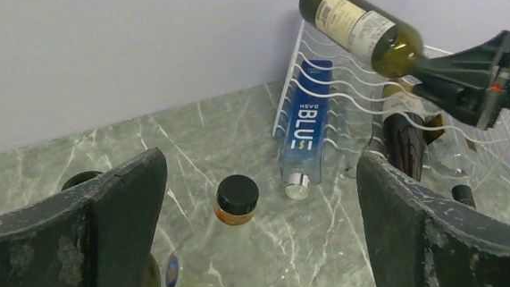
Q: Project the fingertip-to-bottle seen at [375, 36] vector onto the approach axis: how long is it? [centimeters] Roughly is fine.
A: 30 centimeters
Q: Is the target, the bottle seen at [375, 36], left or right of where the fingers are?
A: Right
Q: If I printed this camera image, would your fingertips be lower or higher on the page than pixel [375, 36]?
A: Lower
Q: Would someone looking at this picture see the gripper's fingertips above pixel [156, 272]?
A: Yes
